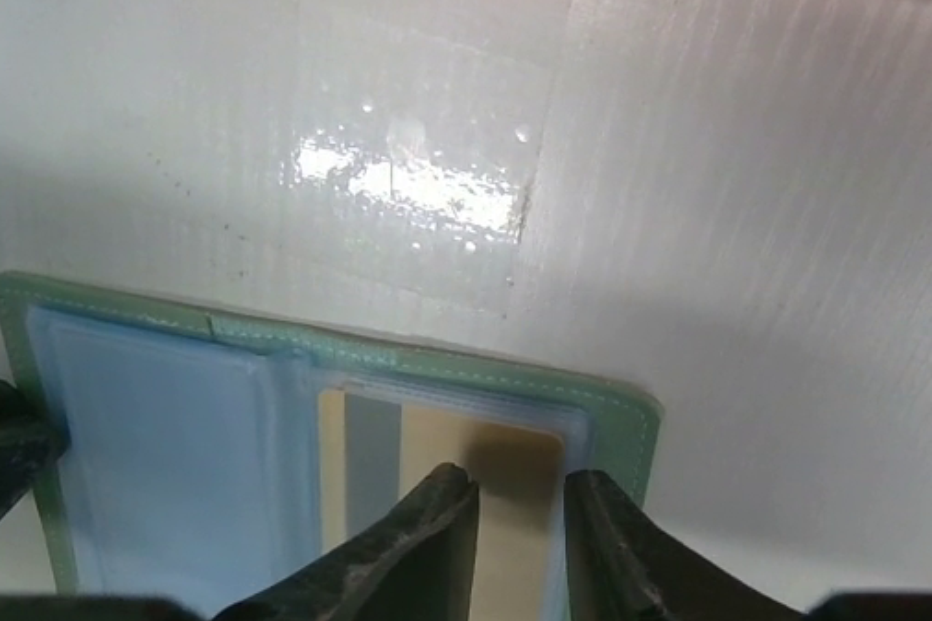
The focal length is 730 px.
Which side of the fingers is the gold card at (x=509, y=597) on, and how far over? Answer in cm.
left by 0.3 centimeters
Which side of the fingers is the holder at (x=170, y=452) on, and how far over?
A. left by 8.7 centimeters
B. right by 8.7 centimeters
A.
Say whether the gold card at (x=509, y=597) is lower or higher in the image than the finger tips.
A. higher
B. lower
B.
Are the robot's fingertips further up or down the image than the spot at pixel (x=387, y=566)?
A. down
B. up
B.
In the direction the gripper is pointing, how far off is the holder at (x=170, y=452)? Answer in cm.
2.1 centimeters
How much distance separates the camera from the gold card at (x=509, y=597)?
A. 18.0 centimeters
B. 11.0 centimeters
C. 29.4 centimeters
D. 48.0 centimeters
A.
